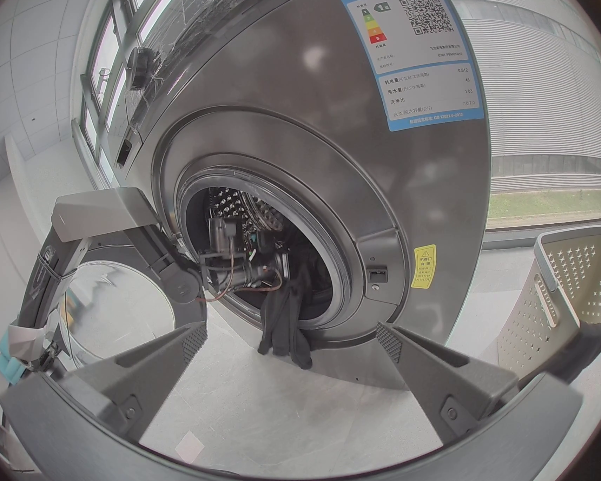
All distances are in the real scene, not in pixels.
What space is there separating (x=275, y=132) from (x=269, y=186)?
52mm

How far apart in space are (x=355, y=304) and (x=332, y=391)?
16.64 inches

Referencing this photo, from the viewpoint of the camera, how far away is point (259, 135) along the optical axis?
0.145 meters

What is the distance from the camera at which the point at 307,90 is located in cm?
10.4

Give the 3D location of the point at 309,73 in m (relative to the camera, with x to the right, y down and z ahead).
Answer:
(0.008, -0.113, 0.096)

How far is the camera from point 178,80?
0.121 metres

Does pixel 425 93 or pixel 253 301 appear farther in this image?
pixel 253 301

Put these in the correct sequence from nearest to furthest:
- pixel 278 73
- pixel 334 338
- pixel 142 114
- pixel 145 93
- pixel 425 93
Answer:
1. pixel 425 93
2. pixel 278 73
3. pixel 145 93
4. pixel 142 114
5. pixel 334 338

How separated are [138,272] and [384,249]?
449mm

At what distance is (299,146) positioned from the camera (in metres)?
0.139

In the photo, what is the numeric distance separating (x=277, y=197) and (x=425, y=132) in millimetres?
136

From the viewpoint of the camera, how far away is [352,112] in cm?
10.4

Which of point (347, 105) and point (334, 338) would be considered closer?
point (347, 105)

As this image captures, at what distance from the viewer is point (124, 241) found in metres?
0.270

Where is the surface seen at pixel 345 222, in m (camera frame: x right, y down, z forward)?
(0.043, -0.017, 0.172)

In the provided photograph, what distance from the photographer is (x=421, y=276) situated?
160 mm

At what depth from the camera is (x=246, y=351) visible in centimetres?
65.1

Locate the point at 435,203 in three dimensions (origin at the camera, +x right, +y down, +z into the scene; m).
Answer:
(0.101, -0.027, 0.118)

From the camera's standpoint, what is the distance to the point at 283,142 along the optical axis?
14.2 cm

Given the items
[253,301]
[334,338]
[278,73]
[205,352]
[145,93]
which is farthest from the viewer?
[205,352]

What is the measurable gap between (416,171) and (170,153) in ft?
0.951

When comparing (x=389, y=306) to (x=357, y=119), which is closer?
(x=357, y=119)

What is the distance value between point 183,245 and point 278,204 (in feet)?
0.975
